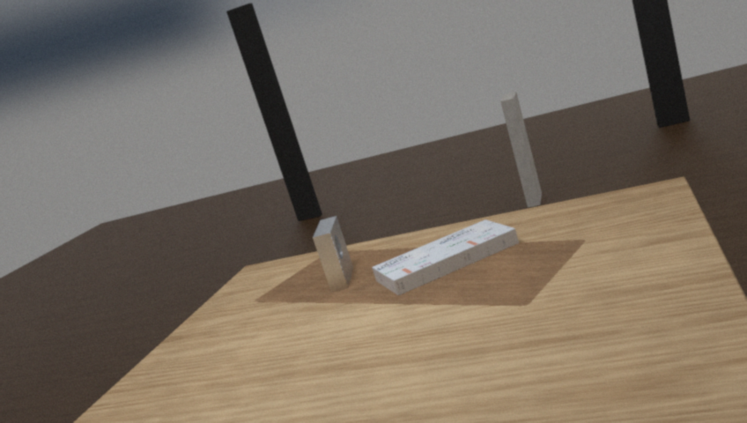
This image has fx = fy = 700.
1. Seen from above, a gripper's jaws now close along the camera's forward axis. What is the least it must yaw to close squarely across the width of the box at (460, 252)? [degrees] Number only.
21
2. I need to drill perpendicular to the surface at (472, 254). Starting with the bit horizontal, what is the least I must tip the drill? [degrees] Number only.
0
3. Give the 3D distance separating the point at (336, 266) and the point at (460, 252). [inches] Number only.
8
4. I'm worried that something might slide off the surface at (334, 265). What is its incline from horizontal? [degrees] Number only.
90
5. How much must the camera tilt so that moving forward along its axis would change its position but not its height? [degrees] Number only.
14
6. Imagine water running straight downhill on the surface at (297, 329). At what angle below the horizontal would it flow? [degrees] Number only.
0
